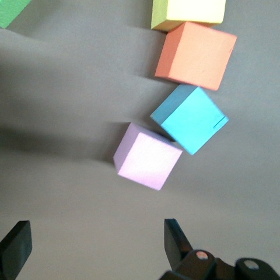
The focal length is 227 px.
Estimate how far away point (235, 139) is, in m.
0.346
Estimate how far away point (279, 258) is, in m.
0.424
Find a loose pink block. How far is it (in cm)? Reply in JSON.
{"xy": [146, 155], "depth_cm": 27.3}
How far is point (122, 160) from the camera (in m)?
0.283
